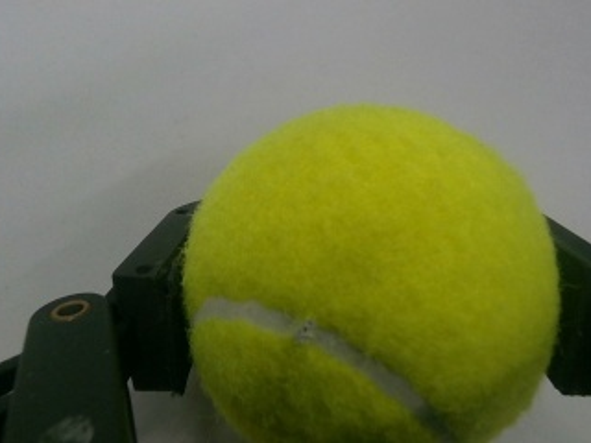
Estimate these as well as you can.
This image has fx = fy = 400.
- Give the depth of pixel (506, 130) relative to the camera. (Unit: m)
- I'd say 0.149 metres.
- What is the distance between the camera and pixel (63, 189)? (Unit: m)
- That's 0.112 metres.
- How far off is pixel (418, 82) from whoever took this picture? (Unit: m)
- Pixel (418, 82) sits about 0.150 metres away.
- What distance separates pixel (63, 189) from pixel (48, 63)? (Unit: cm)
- About 4.5 centimetres.
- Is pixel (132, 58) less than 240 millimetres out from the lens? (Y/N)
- Y.
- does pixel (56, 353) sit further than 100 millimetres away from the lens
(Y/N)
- N.
